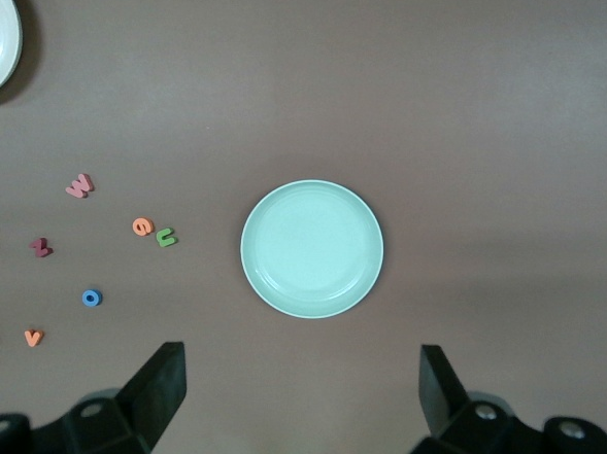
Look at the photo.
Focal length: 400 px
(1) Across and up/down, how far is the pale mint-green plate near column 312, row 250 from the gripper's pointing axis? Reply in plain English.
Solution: The in-plane displacement from the gripper axis to the pale mint-green plate near column 312, row 250 amounts to 13 mm left and 48 mm down.
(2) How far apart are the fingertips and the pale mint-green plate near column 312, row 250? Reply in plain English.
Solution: The fingertips are 411 mm from the pale mint-green plate.
